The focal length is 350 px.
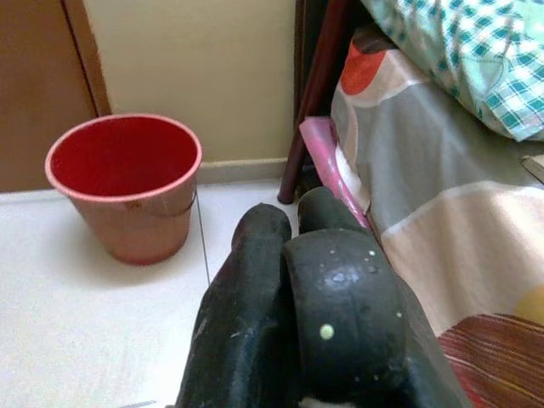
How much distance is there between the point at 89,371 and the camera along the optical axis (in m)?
0.684

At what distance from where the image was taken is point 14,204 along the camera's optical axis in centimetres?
90.2

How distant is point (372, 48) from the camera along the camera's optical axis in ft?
1.869

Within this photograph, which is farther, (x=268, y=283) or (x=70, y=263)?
(x=70, y=263)

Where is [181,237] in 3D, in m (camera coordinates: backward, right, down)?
(-0.850, -0.226, 0.095)

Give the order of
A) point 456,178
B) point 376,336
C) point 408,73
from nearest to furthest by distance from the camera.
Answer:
point 376,336, point 456,178, point 408,73

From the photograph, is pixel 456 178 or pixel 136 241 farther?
pixel 136 241

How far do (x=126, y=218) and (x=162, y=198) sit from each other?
83mm

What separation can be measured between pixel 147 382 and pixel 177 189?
0.386 m

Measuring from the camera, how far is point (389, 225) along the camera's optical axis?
52.6 cm

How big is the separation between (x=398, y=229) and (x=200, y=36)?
0.553 metres

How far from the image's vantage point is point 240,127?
90.9cm

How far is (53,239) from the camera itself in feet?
2.816

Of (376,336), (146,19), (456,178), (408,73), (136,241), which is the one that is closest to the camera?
(376,336)

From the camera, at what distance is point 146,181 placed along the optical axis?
0.891 metres

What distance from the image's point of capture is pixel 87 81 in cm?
75.0

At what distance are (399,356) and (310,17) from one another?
28.88 inches

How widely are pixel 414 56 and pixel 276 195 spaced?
0.597 metres

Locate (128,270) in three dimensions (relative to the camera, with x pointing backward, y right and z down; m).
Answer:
(-0.836, -0.351, 0.174)

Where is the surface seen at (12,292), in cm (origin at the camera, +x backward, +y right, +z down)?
(-76.6, -58.2, 21.0)

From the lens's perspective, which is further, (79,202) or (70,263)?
(70,263)

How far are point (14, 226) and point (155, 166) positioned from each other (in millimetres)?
390

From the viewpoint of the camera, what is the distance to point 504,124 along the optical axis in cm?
34.8
